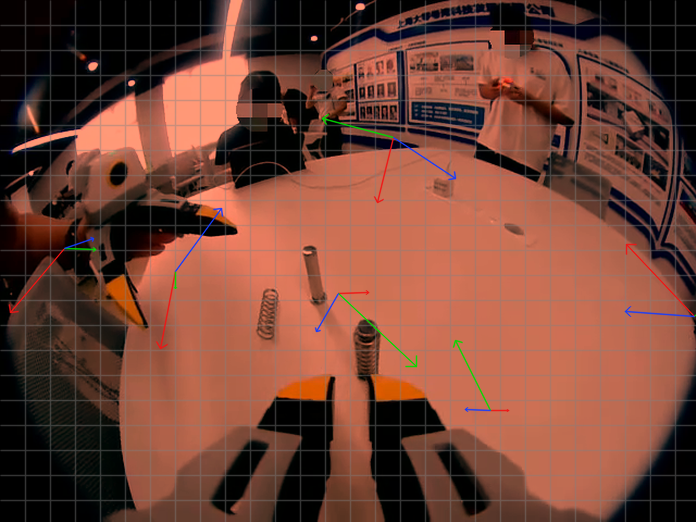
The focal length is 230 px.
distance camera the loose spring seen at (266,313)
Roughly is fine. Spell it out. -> twenty-one centimetres
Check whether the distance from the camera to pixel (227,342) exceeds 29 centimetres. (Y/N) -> N
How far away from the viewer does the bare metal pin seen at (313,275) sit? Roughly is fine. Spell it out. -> twenty centimetres
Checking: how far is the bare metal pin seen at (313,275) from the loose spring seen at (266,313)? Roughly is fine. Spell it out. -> six centimetres
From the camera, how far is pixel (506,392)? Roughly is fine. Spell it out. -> thirteen centimetres
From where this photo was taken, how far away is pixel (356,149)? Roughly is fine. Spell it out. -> three hundred seventy-nine centimetres
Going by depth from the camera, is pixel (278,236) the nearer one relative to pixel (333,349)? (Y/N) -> N
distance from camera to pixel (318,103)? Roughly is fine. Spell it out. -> two hundred three centimetres
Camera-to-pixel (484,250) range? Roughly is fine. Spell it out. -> twenty-eight centimetres
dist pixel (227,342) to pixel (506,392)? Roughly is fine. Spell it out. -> twenty-four centimetres
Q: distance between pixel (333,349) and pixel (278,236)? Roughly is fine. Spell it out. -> twenty-one centimetres
